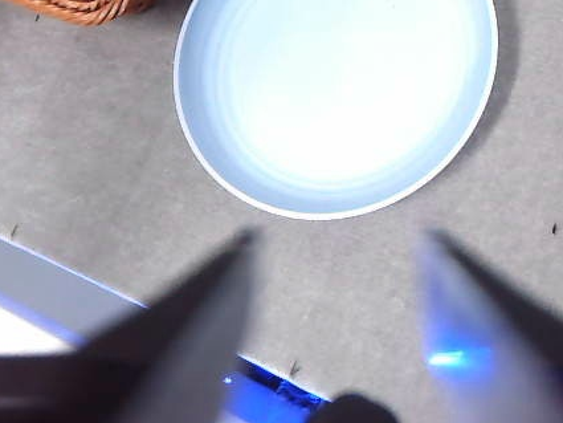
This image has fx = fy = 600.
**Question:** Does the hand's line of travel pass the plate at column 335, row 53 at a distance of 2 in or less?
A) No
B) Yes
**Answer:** B

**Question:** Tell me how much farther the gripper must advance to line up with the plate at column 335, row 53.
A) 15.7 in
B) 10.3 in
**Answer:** B

